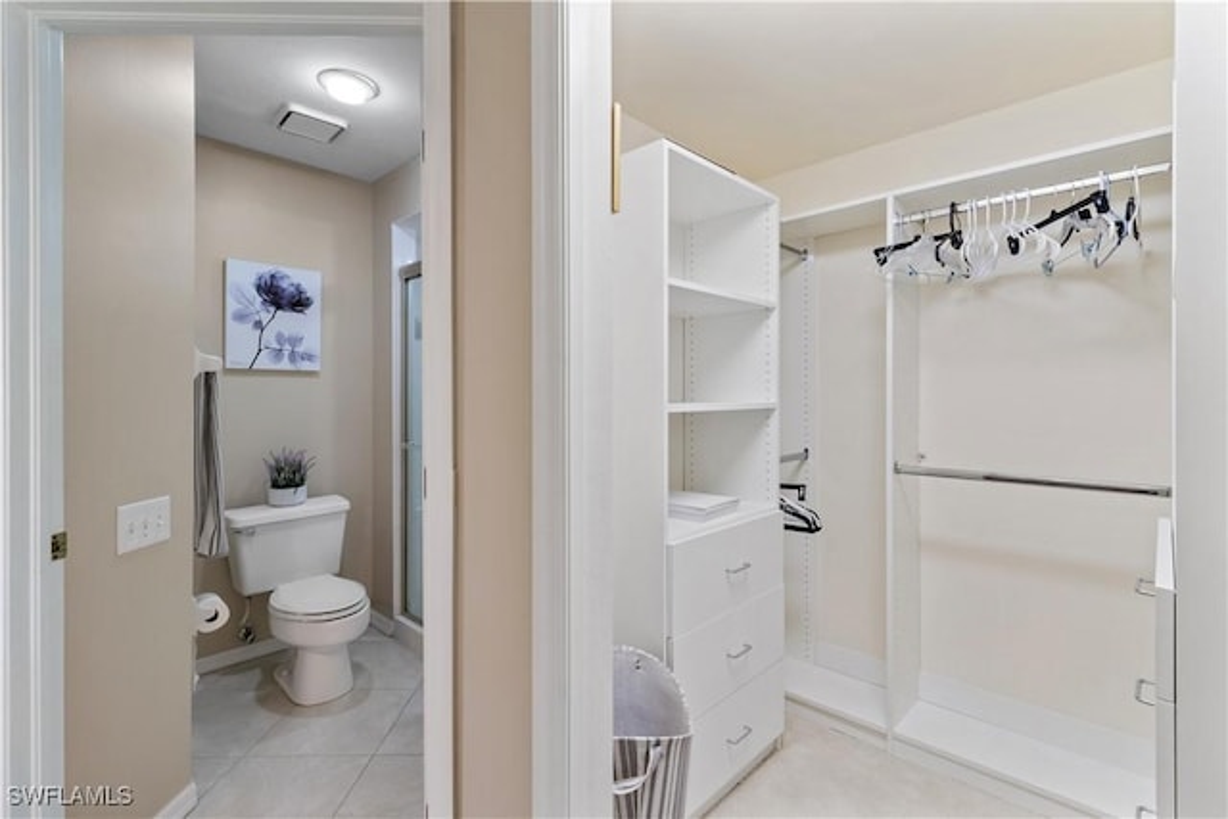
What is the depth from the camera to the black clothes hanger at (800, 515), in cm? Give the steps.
Edges: (783, 519), (821, 519)
Physical size parallel to the image plane ≈ 15.1 cm
Size in the image = 821 − 783 = 38 px
Focal length ≈ 560 px
Depth = focal length × physical size ÷ size in the image = 560 × 15.1 ÷ 38 = 222.5 cm
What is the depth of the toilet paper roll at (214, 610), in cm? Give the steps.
Edges: (208, 592), (208, 633)
Physical size parallel to the image plane ≈ 16.0 cm
Size in the image = 633 − 592 = 41 px
Depth = focal length × physical size ÷ size in the image = 560 × 16.0 ÷ 41 = 218.5 cm
